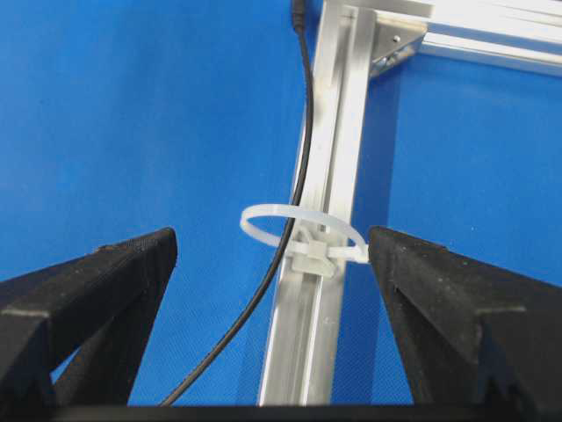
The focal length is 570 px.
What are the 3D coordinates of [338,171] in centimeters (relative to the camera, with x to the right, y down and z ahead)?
(3.0, -2.3, 27.7)

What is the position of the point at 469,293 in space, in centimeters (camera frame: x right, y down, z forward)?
(3.3, 1.3, 9.9)

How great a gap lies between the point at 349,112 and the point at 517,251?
0.113 m

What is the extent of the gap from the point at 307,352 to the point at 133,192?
12.3 cm

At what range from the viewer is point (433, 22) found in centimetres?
31.5

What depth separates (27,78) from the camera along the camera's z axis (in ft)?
1.046

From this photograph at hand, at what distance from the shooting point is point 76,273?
112 millimetres

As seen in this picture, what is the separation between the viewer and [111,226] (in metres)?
0.289

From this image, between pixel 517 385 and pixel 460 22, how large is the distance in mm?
278

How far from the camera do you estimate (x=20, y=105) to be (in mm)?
312

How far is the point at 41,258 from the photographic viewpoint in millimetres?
281

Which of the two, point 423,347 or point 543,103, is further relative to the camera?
point 543,103

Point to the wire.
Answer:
(308,132)

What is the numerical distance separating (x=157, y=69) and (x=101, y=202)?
86mm

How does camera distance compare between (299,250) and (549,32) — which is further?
(549,32)

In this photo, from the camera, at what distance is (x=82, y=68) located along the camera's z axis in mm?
323

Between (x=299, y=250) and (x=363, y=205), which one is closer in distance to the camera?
(x=299, y=250)

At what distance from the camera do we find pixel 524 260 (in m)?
0.294
